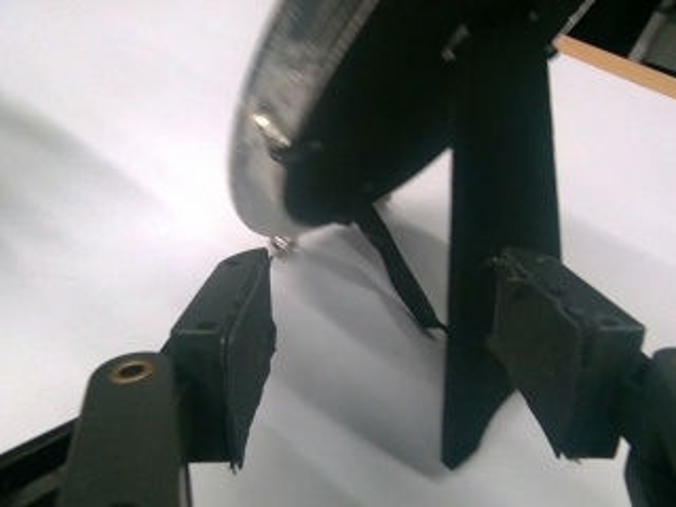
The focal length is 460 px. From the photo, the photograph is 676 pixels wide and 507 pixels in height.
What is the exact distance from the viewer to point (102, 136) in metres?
0.24

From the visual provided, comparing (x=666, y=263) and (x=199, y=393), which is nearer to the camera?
(x=199, y=393)

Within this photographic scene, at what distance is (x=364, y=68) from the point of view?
11.8 cm

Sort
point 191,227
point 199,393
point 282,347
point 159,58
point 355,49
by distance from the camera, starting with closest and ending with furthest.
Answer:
point 199,393, point 355,49, point 282,347, point 191,227, point 159,58

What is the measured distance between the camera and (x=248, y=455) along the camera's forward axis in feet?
0.48

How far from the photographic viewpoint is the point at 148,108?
26.7 centimetres

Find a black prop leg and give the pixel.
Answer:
(491, 263)

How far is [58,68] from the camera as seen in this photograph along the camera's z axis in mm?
283

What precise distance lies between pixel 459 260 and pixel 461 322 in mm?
17

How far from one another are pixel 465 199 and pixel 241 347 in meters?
0.08

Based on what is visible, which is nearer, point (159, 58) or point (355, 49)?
point (355, 49)

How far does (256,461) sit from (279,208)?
82 millimetres

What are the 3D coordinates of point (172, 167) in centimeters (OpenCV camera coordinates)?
(-8.4, -4.4, 23.5)

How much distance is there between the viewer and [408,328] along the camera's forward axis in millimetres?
186

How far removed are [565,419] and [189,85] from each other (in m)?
0.28

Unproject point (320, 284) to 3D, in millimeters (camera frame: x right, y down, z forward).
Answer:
(-8, 13, 196)

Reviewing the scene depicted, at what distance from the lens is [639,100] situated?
0.34 metres

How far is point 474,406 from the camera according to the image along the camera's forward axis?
0.463ft
